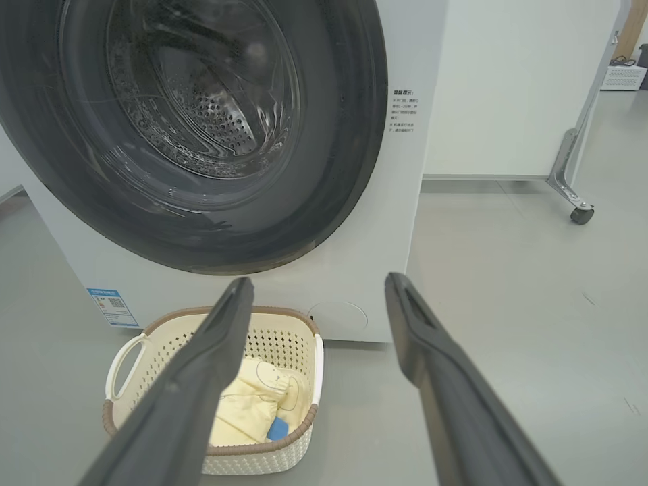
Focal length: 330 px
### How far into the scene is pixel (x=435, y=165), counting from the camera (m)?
1.073 m.

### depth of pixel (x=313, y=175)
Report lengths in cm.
40.5 cm.

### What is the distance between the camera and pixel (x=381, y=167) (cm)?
41.9 cm.

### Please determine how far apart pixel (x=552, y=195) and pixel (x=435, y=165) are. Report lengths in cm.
41.9 cm.

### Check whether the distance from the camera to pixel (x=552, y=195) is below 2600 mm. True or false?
True.

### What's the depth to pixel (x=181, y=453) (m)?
0.060 m.

